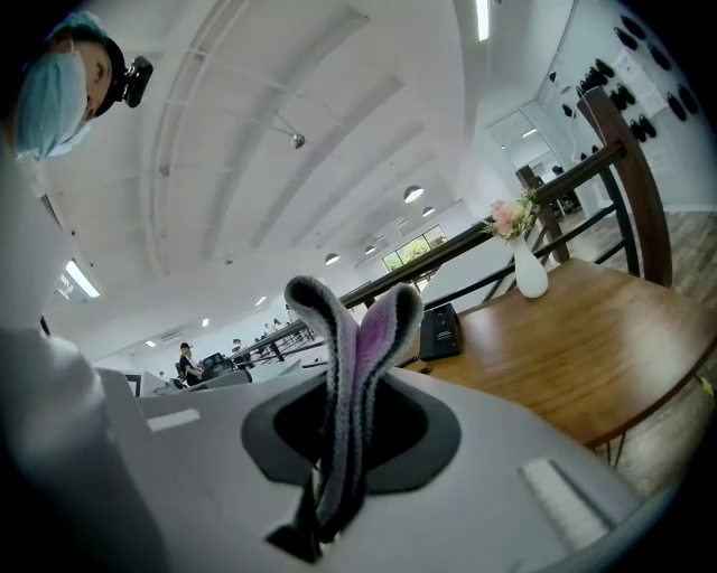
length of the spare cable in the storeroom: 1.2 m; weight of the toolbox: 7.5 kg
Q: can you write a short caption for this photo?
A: a fisheye view of a bright, white-walled room with a gripper near a wooden table.
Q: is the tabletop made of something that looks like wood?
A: yes, it looks like wood
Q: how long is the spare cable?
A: 1.2 m
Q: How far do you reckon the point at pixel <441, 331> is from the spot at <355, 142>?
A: around 460 centimeters
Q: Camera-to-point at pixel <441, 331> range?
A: around 62 centimeters
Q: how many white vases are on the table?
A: there is one white vase on the table.
